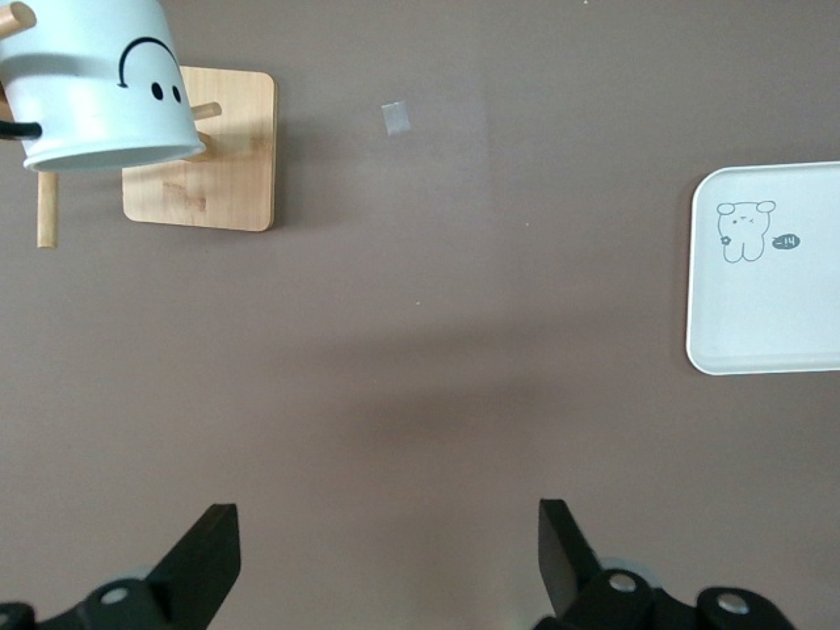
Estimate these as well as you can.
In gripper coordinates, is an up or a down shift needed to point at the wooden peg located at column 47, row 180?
Up.

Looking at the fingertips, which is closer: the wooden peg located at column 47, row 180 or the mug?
The mug.

